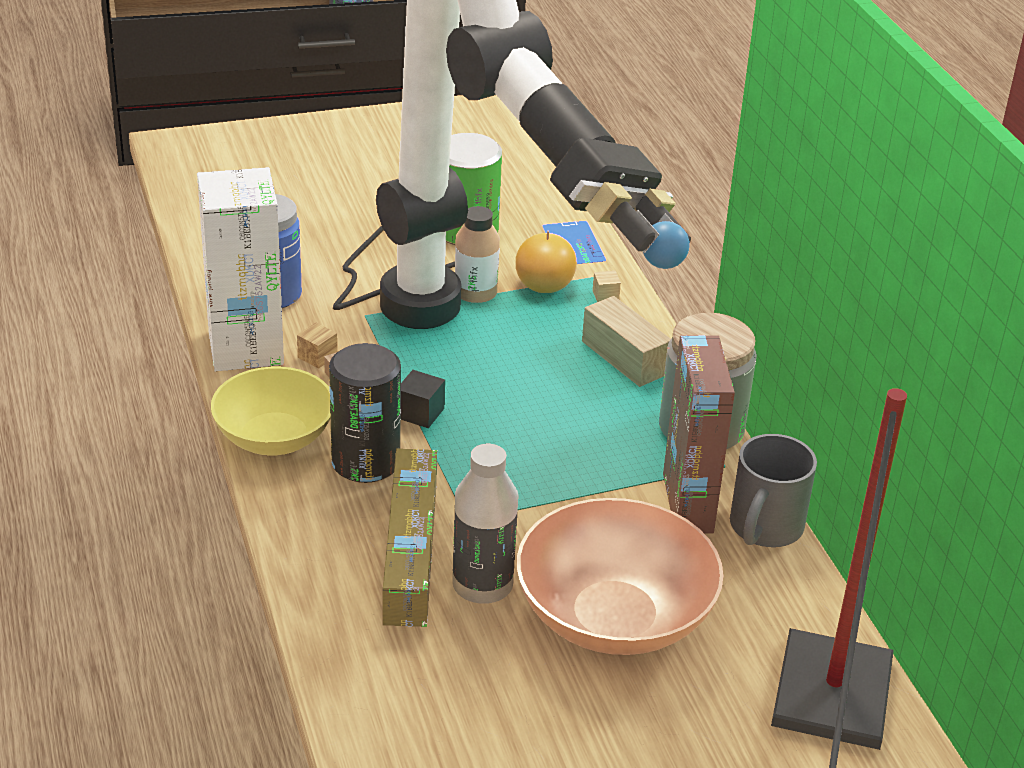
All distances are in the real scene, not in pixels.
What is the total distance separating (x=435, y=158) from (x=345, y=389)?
288 millimetres

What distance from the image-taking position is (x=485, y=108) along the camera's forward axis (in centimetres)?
230.2

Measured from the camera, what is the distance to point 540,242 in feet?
6.371

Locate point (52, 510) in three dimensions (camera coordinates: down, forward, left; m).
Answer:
(0.188, 2.675, 0.683)

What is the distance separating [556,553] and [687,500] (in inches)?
5.25

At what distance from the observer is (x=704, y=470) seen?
1623 mm

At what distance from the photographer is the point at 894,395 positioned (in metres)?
1.325

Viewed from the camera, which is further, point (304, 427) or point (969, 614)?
point (969, 614)

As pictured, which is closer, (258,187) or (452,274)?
(258,187)

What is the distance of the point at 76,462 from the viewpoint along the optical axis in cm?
276.5

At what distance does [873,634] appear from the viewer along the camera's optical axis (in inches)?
62.11

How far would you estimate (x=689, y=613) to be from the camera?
1563 millimetres

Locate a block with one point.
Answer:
(422,398)

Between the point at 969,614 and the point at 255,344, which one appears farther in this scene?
the point at 969,614

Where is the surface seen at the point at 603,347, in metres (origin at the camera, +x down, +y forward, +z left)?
(-0.038, 1.874, -0.095)

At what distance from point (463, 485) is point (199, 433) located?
1.374 m

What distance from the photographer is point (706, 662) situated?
5.059 ft

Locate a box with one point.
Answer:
[241,268]

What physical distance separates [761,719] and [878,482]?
27.5 cm
